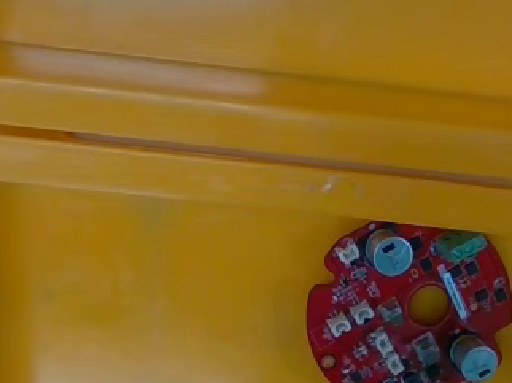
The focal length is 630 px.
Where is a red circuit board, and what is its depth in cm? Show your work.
Pixel: (482, 288)
Edges: (307, 308), (502, 328)
Apparent span = sqrt((502 - 307)^2 + (328 - 308)^2) = 196 px
Actual span ≈ 8.8 cm
Depth = focal length * actual span / apparent span = 630 * 8.8 / 196 = 28.3 cm
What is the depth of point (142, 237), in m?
0.266
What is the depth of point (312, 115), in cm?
18.9
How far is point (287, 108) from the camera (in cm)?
19.0
